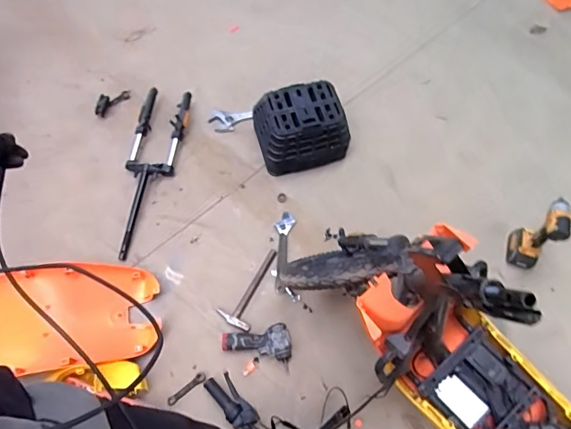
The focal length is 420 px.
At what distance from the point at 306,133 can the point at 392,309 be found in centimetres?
75.5

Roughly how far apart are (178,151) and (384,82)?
36.79 inches

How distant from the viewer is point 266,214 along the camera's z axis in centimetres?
147.9

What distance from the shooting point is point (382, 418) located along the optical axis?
46.87 inches

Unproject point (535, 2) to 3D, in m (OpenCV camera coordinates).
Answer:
(1.237, -1.049, 2.063)

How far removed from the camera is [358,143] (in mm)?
1731

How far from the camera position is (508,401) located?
1017 mm

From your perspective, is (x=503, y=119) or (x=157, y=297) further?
(x=503, y=119)

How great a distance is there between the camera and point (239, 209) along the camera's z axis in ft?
4.914

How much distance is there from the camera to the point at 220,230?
4.800 ft

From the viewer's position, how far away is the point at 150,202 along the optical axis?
1496 mm

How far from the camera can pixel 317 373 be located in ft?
4.087

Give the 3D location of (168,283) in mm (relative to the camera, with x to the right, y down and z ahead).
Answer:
(-382, 224, 1364)

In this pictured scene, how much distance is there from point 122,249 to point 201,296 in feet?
1.041

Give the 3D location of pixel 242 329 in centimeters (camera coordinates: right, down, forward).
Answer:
(-13.1, 35.2, 127.6)

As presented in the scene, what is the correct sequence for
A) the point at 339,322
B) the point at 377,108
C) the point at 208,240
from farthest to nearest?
the point at 377,108
the point at 208,240
the point at 339,322

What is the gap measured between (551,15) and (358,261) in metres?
1.858

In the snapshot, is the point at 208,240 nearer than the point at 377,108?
Yes

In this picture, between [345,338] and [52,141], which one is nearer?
[345,338]

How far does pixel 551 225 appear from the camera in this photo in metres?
1.238

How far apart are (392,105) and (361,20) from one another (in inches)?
20.27

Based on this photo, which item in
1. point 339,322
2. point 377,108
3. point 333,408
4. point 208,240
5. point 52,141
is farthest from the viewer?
point 377,108

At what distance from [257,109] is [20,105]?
0.962 meters
